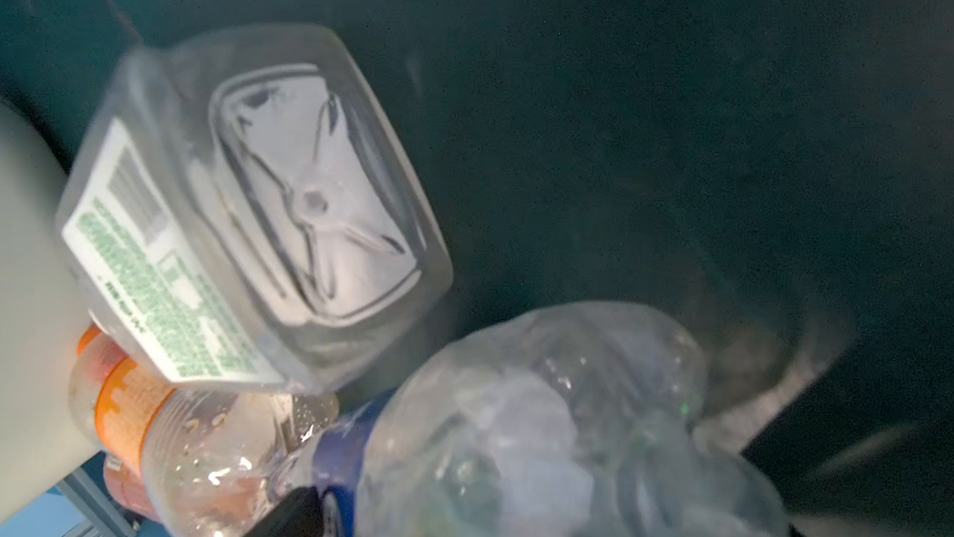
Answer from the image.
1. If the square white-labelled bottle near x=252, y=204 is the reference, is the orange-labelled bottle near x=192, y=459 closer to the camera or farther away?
Farther.
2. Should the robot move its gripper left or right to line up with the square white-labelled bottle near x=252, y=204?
Left.
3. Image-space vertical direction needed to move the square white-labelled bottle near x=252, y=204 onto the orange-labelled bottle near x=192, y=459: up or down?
Down.
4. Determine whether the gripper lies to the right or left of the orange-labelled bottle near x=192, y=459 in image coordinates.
Right.
